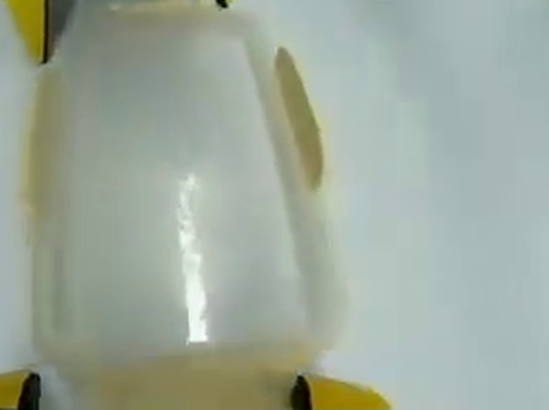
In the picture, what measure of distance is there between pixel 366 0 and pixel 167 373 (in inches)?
10.14

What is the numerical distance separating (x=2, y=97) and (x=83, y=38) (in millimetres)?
56

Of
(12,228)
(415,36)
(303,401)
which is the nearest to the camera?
(303,401)

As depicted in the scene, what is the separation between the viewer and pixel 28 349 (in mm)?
113

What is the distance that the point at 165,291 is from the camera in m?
0.135

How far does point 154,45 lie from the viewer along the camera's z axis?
0.606 ft

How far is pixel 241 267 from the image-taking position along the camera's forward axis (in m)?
0.146

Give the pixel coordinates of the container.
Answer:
(178,196)

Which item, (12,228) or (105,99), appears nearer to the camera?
(12,228)

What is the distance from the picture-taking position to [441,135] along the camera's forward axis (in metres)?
0.203

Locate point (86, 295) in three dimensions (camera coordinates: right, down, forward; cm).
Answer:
(-6.6, 3.4, 12.7)

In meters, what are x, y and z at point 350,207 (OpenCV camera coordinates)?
(0.033, 0.001, 0.168)

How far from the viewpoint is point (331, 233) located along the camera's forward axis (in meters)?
0.161

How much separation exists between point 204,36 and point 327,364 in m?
0.169

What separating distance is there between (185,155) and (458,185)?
5.45 inches

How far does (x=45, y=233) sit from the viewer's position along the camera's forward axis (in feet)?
0.433

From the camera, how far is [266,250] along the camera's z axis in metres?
0.151

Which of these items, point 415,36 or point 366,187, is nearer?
point 366,187
